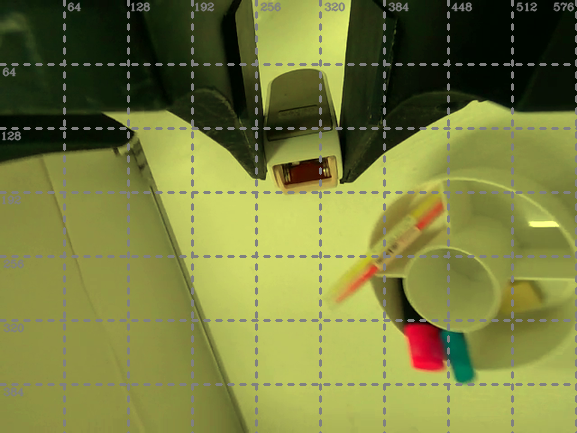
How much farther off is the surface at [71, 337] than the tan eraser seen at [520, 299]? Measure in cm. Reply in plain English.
The front-to-back separation from the tan eraser seen at [520, 299] back to the surface at [71, 337] is 29.9 cm.

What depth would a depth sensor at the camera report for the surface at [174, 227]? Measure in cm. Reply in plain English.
From the viewpoint of this photo, the surface at [174, 227] is 66.7 cm away.

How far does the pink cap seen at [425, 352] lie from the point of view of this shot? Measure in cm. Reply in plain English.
From the lens, the pink cap seen at [425, 352] is about 27.2 cm away.

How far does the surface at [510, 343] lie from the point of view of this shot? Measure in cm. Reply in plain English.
In this image, the depth of the surface at [510, 343] is roughly 26.4 cm.

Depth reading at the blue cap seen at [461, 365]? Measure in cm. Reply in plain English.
The blue cap seen at [461, 365] has a depth from the camera of 25.4 cm.

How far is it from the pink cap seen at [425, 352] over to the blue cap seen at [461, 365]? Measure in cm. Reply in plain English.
Going straight from the pink cap seen at [425, 352] to the blue cap seen at [461, 365] covers 2.6 cm.

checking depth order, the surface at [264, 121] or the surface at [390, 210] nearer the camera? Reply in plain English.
For the surface at [264, 121] versus the surface at [390, 210], closer to the camera is the surface at [264, 121].

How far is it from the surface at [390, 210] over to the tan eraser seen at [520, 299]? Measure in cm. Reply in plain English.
Going straight from the surface at [390, 210] to the tan eraser seen at [520, 299] covers 12.8 cm.

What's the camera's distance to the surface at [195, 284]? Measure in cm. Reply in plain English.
The surface at [195, 284] appears at a camera distance of 66.2 cm.

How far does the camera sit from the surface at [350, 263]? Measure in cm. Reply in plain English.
Measured from the camera, the surface at [350, 263] is 42.8 cm away.

